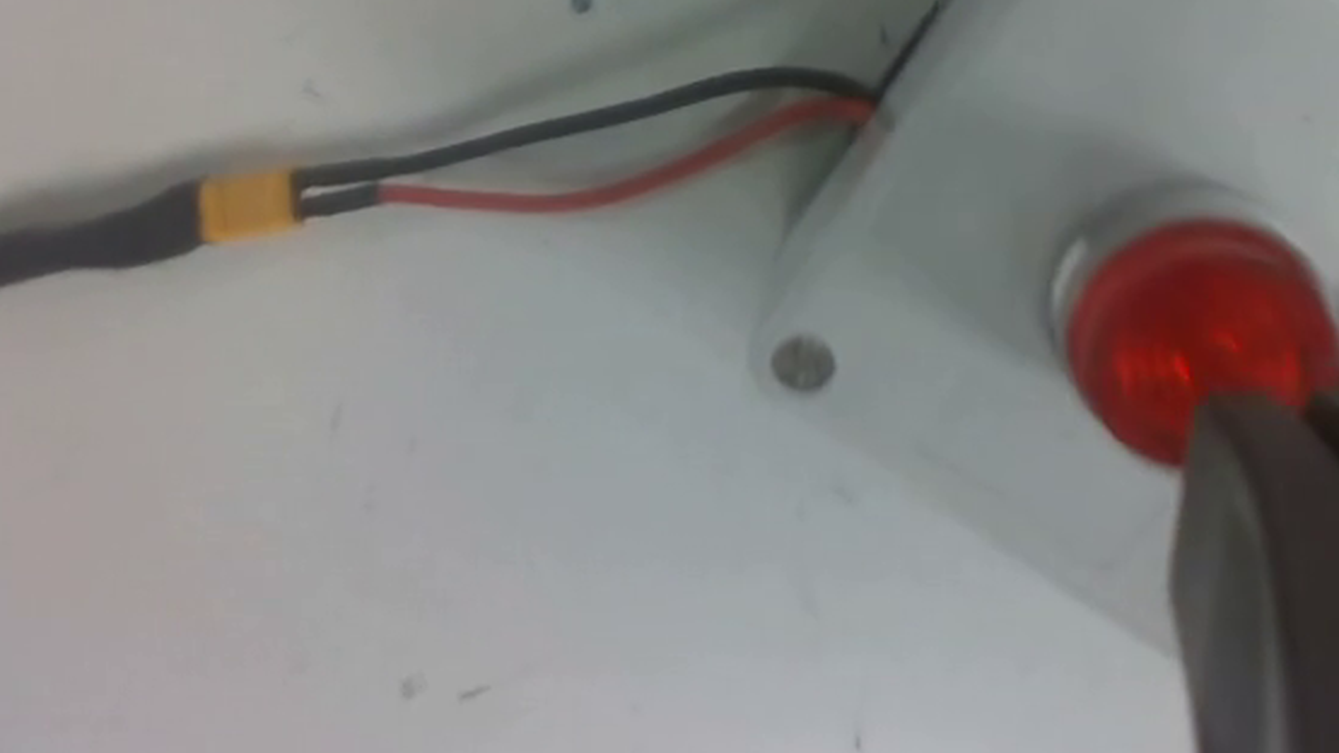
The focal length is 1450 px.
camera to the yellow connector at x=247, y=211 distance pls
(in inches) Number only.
9.5
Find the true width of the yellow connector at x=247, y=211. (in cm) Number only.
1.1
